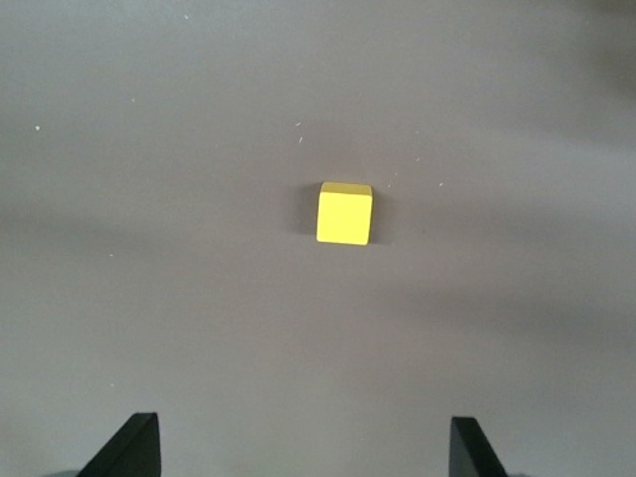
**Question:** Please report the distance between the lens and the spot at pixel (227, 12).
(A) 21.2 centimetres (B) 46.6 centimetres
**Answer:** (B)

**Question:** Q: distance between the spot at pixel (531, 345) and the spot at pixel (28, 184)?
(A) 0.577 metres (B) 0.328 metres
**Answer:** (A)

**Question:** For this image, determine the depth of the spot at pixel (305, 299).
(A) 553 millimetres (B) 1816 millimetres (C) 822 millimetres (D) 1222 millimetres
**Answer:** (A)

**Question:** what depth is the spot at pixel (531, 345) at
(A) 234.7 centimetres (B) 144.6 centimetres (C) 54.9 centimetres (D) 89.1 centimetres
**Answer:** (C)

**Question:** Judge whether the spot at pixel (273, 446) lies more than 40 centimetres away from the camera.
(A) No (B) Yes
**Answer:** (B)

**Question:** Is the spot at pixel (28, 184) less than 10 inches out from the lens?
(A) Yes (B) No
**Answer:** (B)

